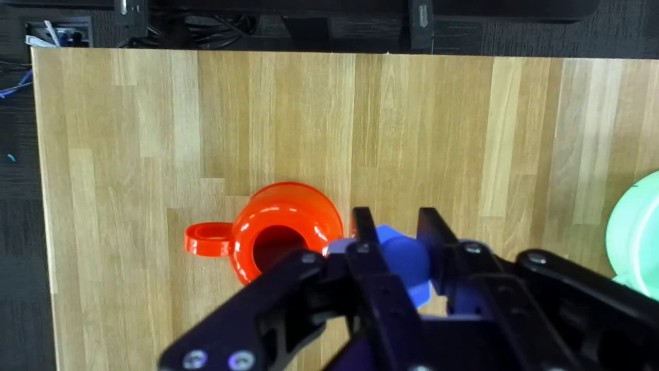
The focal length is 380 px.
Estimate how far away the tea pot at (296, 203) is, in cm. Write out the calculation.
True size ≈ 13.2 cm
Edges: (206, 257), (332, 203)
Apparent size = √((332 − 206)² + (257 − 203)²) = 137 px
Distance = focal length × true size / apparent size = 380 × 13.2 / 137 = 36.6 cm
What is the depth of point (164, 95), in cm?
40.2
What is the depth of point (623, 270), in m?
0.360
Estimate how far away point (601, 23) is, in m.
1.119
